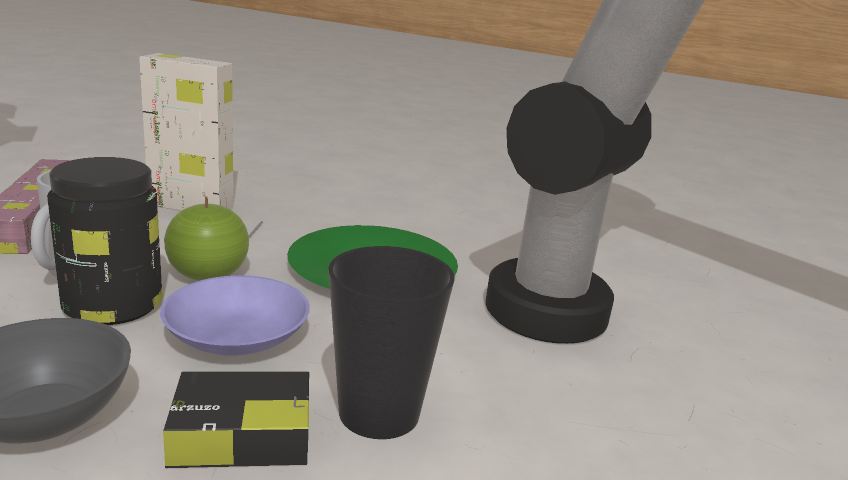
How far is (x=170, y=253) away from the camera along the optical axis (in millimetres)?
615

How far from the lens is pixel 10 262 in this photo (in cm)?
64.0

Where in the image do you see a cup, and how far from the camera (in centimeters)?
[386,335], 41.7 centimeters

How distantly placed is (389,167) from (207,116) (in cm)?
35.5

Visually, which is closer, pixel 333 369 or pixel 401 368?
pixel 401 368

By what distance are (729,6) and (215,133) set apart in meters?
2.248

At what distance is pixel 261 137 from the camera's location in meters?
1.138

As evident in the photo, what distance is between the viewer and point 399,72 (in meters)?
1.923

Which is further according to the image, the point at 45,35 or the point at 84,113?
the point at 45,35

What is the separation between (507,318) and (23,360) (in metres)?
0.382

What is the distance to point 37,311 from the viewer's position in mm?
565

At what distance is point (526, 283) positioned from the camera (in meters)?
0.618

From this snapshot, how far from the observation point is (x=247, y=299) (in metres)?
0.598

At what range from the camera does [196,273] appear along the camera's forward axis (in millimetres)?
617

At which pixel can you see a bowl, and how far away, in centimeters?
[235, 314], 58.5 centimeters

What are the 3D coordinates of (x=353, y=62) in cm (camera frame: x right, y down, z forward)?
(-21.0, -52.9, 201.0)

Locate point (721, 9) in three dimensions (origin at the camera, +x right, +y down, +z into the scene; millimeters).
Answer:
(1073, -832, 2433)

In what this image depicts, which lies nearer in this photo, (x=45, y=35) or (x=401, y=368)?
(x=401, y=368)

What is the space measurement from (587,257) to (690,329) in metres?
0.142
